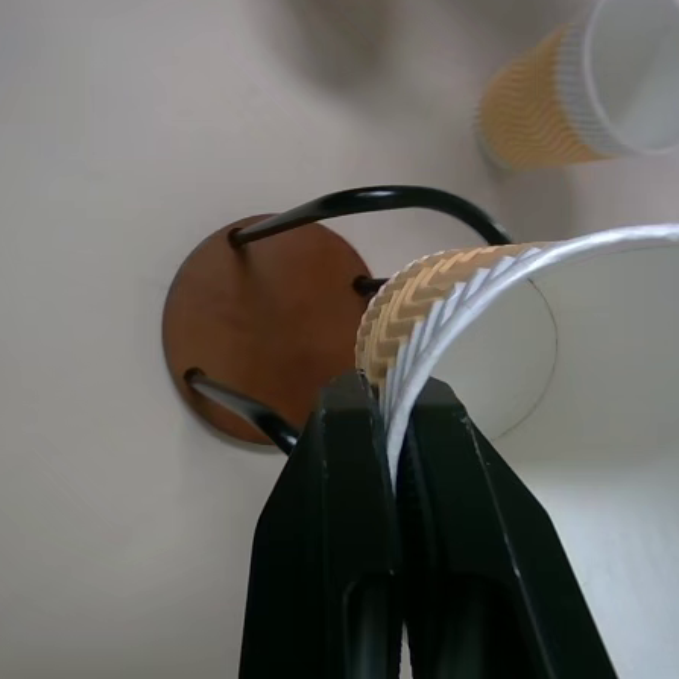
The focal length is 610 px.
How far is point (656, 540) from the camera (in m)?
0.112
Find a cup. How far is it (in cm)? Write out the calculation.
Position in the image: (579, 105)
Endpoints: (550, 34), (636, 154)
Apparent size = √((636 - 550)² + (154 - 34)²) = 148 px
True size ≈ 6.4 cm
Depth = focal length × true size / apparent size = 610 × 6.4 / 148 = 26.4 cm
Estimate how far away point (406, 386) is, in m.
0.074
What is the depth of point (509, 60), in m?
0.340
